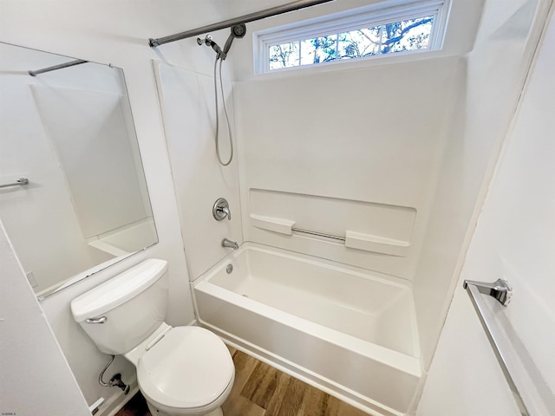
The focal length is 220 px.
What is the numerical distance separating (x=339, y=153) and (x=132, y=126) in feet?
4.26

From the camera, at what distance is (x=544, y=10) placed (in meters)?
0.52

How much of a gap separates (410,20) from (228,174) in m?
1.61

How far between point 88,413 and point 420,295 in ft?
5.24

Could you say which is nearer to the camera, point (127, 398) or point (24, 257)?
point (24, 257)

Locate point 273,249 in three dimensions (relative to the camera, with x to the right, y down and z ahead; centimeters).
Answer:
(-4, 40, 209)

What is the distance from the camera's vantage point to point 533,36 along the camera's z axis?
0.55 meters

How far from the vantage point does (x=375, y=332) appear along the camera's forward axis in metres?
1.63

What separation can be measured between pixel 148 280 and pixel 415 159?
5.67 ft

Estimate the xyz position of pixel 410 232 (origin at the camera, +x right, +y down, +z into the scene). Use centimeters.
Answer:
(95, 18, 155)

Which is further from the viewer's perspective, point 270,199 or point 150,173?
point 270,199

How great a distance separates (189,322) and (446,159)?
2085 mm

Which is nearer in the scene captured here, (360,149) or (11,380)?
(11,380)

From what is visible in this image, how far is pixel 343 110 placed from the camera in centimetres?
148

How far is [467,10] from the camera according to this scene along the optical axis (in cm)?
113

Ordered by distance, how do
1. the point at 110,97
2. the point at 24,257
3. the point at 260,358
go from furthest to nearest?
the point at 260,358, the point at 110,97, the point at 24,257

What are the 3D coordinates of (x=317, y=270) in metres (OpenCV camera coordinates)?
(0.35, 0.55, 1.90)

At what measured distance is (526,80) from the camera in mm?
576

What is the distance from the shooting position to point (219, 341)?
1.19 metres

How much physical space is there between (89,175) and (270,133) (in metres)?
1.19

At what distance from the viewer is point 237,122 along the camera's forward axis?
5.94 feet

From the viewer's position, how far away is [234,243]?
1.86m

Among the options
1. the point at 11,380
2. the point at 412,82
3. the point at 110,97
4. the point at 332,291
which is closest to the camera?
the point at 11,380
